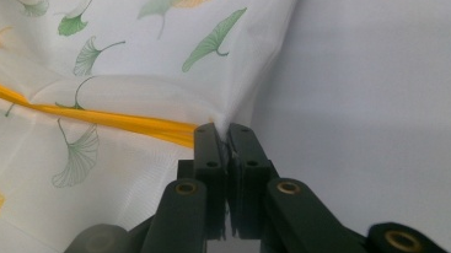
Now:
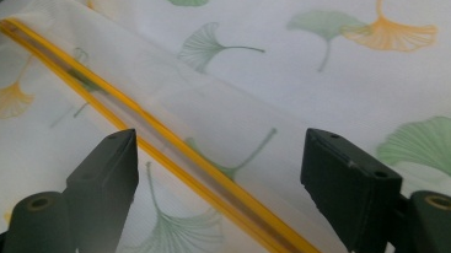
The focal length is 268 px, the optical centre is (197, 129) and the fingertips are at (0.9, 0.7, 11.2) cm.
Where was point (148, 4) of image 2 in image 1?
[49, 43]
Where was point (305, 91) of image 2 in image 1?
[150, 56]
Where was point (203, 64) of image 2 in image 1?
[89, 68]
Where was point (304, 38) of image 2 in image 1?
[148, 20]
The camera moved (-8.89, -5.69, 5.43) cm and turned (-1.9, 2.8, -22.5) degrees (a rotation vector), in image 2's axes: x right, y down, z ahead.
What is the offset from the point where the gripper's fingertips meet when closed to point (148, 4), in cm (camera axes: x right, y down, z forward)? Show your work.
In image 1: (49, 43)
Lens distortion: small
With the camera's turn undone = (49, 43) rotated by (1.9, -2.8, 22.5) degrees = (78, -24)
Disparity in x = 78 - 148 = -70 px
Pixels from centre = 78 - 197 = -119 px
Depth = (focal length · move right - pixels from centre · move ahead) / disparity = (268 · (-8.89) - (-119) · 5.43) / (-70) = (-2382.52 - (-646.17)) / (-70) = -1736.35 / (-70) = 24.8 cm
Right of the camera ≈ -4.6 cm
Down from the camera ≈ -11.7 cm
Offset = (right, down, depth) - fingertips = (-4.6, -11.7, 24.8) - (0.9, 0.7, 11.2) = (-5.5, -12.4, 13.6) cm
Is that point where the fingertips would close? no
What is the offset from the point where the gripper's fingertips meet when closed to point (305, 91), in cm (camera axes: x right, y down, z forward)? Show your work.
In image 1: (150, 56)
Lens distortion: small
With the camera's turn undone = (150, 56) rotated by (1.9, -2.8, 22.5) degrees = (170, 31)
Disparity in x = 170 - 305 = -135 px
Pixels from centre = 170 - 197 = -27 px
Depth = (focal length · move right - pixels from centre · move ahead) / disparity = (268 · (-8.89) - (-27) · 5.43) / (-135) = (-2382.52 - (-146.61)) / (-135) = -2235.91 / (-135) = 16.6 cm
Right of the camera = (x - centre x) · depth / focal length = (305 - 197) · 16.6 / 268 = 6.7 cm
Down from the camera = (y - centre y) · depth / focal length = (91 - 129) · 16.6 / 268 = -2.4 cm
Offset = (right, down, depth) - fingertips = (6.7, -2.4, 16.6) - (0.9, 0.7, 11.2) = (5.8, -3.1, 5.4) cm
Is that point where the fingertips would close? no
